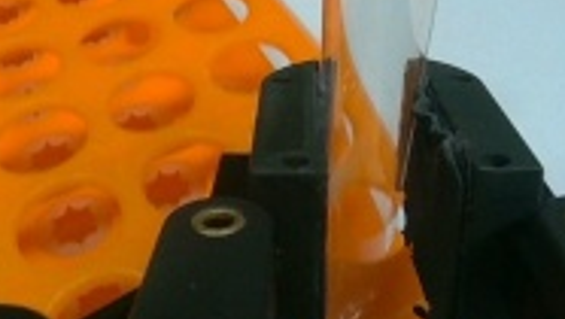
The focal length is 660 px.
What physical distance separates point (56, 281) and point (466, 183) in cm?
6.9

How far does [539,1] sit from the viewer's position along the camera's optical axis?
0.769 feet

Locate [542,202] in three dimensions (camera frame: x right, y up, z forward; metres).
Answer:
(0.030, -0.005, 0.076)

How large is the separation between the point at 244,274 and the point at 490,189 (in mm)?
30

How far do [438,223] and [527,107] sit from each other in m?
0.132

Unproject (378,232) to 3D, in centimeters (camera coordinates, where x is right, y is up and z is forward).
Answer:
(1.3, -1.0, 9.1)

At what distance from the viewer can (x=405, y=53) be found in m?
0.073

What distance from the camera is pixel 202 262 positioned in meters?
0.067

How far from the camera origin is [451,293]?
8.2 centimetres

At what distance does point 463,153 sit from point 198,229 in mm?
32

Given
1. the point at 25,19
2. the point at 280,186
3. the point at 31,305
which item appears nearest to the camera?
the point at 280,186

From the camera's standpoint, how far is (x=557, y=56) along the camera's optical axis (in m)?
0.214

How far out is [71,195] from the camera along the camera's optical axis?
122mm

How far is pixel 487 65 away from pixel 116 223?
14.1 cm

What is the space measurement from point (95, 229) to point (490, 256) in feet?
0.228

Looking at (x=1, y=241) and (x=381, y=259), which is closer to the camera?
(x=381, y=259)

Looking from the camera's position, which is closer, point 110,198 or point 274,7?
point 110,198

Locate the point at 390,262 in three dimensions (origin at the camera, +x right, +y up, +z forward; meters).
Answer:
(0.015, -0.014, 0.095)

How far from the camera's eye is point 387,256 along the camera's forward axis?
0.309 ft

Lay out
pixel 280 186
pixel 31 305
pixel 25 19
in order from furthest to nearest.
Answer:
1. pixel 25 19
2. pixel 31 305
3. pixel 280 186

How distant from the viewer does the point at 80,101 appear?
0.448 ft

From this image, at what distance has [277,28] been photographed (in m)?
0.153
